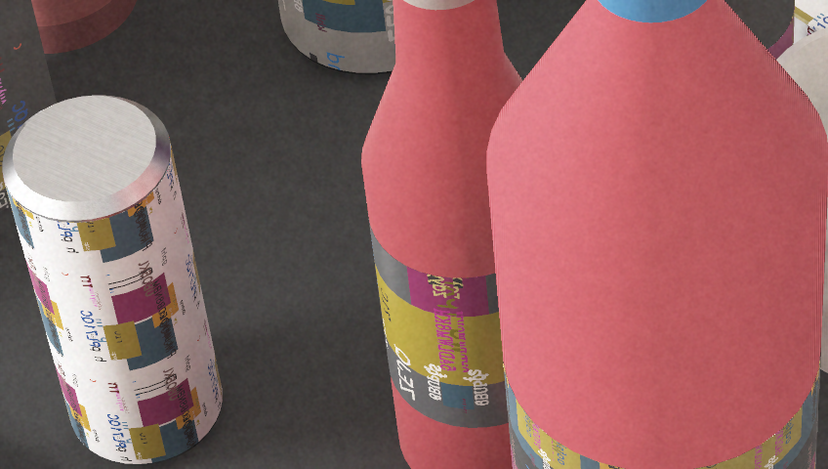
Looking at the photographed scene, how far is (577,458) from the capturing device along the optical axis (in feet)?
2.547

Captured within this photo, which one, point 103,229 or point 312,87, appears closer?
point 103,229

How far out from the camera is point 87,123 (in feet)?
2.951

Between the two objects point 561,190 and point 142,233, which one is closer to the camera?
point 561,190

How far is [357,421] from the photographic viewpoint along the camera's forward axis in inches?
38.71

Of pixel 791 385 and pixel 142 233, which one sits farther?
pixel 142 233

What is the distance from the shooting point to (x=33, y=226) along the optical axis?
889 millimetres

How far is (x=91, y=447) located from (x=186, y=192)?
4.87 inches

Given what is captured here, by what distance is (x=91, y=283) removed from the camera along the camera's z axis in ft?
2.956

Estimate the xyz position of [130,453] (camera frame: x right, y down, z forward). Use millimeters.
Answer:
(-96, 74, 968)

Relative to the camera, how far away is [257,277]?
40.53 inches

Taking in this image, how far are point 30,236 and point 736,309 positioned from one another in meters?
0.266

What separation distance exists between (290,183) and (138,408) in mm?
141

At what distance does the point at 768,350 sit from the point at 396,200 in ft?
0.507

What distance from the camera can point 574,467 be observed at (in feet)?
2.560

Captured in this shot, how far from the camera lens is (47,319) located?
3.055 feet

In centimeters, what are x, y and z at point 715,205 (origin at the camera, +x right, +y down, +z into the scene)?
(7.4, -0.7, 70.4)
